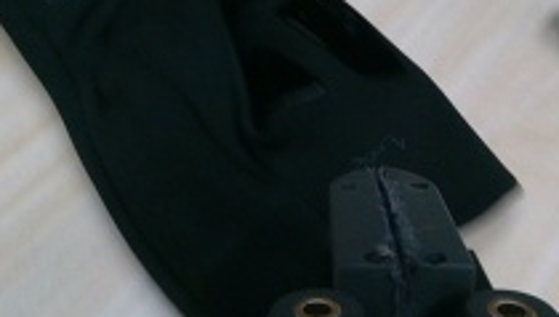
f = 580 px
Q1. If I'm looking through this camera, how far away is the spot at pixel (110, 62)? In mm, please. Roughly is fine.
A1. Estimated at 175 mm.

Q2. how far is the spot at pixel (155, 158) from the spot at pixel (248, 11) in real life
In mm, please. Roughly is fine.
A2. Best guess: 58 mm.

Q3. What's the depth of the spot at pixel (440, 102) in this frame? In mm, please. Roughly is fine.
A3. Roughly 169 mm from the viewpoint.

